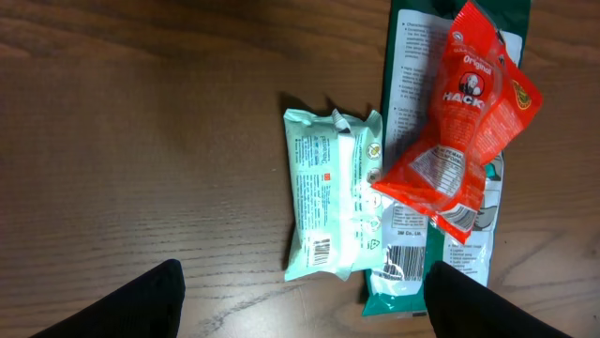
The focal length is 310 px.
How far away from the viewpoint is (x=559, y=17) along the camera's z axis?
306 millimetres

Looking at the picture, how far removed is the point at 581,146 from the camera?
33.6cm

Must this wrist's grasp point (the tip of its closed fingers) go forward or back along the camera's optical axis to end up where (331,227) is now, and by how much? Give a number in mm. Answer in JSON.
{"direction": "forward", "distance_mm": 134}

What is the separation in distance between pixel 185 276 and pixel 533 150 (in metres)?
0.356

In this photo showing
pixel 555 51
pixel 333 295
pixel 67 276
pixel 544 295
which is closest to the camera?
pixel 67 276

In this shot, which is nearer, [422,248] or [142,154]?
[142,154]

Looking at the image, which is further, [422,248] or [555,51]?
[555,51]

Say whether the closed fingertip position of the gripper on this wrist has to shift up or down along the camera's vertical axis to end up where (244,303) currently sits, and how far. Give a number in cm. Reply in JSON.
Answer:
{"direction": "down", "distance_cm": 7.4}

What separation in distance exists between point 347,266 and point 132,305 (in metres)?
0.196

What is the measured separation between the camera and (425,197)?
0.219 metres

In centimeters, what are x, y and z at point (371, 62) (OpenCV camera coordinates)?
(5.7, -8.8, 25.2)

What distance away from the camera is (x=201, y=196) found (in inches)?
8.85

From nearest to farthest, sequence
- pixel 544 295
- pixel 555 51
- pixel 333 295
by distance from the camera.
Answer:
1. pixel 333 295
2. pixel 555 51
3. pixel 544 295

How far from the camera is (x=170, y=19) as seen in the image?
206 mm

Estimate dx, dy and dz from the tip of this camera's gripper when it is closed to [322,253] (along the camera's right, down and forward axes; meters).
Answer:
(0.016, 0.030, 0.136)

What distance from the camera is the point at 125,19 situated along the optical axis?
0.651 ft

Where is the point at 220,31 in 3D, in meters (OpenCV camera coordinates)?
(-0.058, -0.098, 0.216)

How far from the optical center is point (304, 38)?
0.767ft

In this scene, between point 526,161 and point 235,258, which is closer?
point 235,258

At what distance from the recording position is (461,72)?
0.212 metres

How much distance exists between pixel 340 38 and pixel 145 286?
0.224 m

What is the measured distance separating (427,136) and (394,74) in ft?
0.189

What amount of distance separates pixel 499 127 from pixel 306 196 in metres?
0.157

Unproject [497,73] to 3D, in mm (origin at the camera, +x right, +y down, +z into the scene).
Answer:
(142, -70, 219)

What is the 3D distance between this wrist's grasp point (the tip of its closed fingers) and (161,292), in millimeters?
40

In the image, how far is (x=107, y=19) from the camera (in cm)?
19.6

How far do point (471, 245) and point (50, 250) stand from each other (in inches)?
13.15
